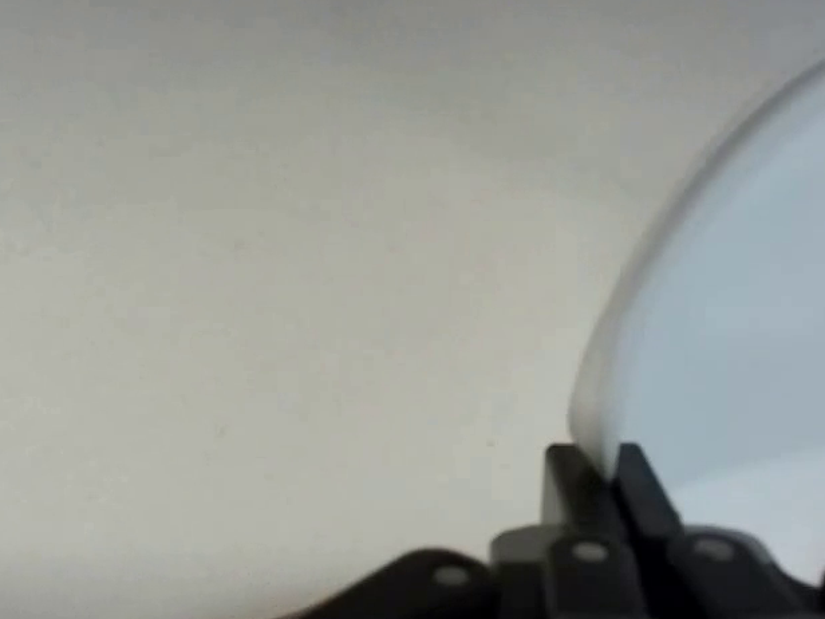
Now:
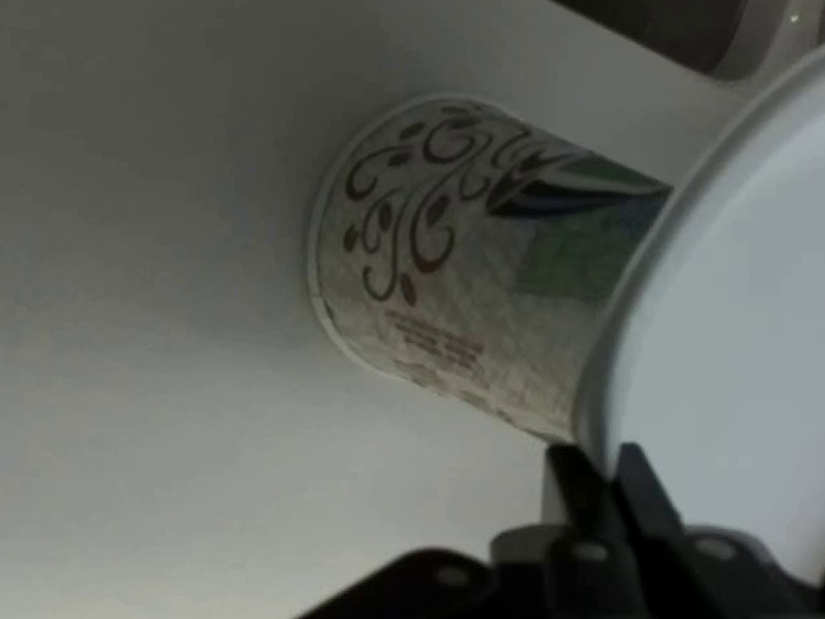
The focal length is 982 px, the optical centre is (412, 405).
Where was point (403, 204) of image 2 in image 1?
out of view
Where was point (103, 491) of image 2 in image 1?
[627, 47]
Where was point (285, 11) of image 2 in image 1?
out of view
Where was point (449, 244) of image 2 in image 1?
out of view
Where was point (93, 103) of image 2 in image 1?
out of view
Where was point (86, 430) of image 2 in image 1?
out of view
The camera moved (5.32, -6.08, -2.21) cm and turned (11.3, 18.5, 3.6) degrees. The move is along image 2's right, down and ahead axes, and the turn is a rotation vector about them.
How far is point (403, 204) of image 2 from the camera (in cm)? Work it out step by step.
In image 1: out of view, so can't triangulate
Depth ≈ 24.3 cm
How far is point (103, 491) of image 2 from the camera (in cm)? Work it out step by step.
In image 1: (627, 47)
Lens distortion: small
Corrected for the turn = (627, 47) rotated by (-11.3, -18.5, -3.6) degrees = (287, 257)
Parallax in y = 257 − 491 = -234 px
Pixels from centre = 257 − 405 = -148 px
Depth = (focal length × move down − pixels from centre × move ahead) / parallax = (982 × (-6.08) − (-148) × (-2.21)) / (-234) = (-5970.56 − 327.08) / (-234) = -6297.64 / (-234) = 26.9 cm
